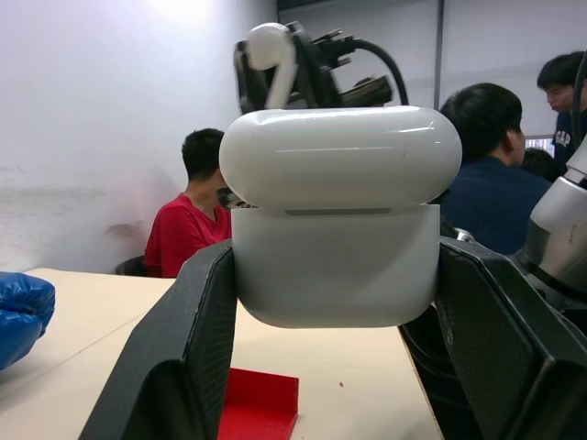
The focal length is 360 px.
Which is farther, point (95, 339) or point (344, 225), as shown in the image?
point (95, 339)

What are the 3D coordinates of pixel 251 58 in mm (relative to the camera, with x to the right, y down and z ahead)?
(-22, -99, 215)

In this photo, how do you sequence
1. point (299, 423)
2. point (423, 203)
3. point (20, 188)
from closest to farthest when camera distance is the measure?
point (423, 203) < point (299, 423) < point (20, 188)

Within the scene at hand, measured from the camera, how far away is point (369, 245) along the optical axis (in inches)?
3.31

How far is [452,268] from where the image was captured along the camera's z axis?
83 millimetres

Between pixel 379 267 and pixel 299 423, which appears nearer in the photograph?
pixel 379 267

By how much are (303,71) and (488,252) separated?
16.3 cm

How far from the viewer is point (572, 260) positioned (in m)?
0.26

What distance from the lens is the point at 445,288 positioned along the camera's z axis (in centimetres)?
8.7

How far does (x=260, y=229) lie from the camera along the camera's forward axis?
0.09 metres

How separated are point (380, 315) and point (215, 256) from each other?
0.04 metres

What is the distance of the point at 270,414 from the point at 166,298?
0.29 metres

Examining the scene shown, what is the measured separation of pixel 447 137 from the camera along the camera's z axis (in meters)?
0.07

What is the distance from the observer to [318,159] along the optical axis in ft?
0.25

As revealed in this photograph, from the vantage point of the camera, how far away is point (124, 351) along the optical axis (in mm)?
61

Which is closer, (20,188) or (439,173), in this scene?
(439,173)

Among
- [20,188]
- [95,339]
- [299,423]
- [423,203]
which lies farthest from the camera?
[20,188]

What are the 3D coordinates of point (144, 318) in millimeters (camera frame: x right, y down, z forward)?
(-26, 17, 66)

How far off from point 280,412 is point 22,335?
26.6 centimetres

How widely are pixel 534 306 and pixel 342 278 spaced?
3.8cm

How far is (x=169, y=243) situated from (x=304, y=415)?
79.9 cm

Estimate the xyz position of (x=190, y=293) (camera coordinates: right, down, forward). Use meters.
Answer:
(-0.019, 0.014, 0.071)

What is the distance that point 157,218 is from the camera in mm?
1054
